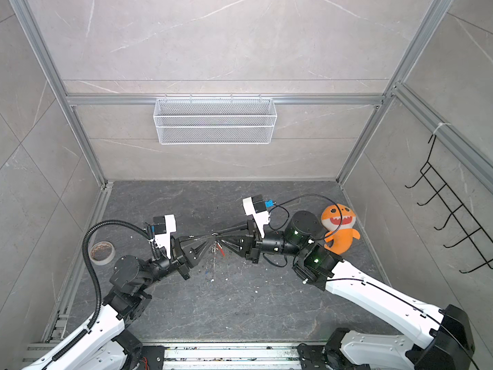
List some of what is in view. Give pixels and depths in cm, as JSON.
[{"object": "white wire mesh basket", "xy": [191, 126], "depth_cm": 94.6}, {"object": "aluminium mounting rail", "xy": [200, 369], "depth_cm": 74.3}]
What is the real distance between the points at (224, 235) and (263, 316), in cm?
42.4
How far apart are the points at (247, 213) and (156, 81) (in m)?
0.629
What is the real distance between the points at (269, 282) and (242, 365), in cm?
27.7
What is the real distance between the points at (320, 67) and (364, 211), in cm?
63.3
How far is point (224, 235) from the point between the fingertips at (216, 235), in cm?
2.6
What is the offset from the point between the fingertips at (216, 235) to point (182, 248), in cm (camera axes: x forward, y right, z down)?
-4.5, -7.5, 2.3
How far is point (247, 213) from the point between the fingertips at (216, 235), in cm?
9.9
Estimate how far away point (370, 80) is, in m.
0.900
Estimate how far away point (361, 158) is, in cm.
112.6
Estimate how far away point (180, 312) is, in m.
0.842
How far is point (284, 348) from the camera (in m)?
0.783
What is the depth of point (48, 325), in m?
0.866
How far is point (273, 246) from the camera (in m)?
0.569
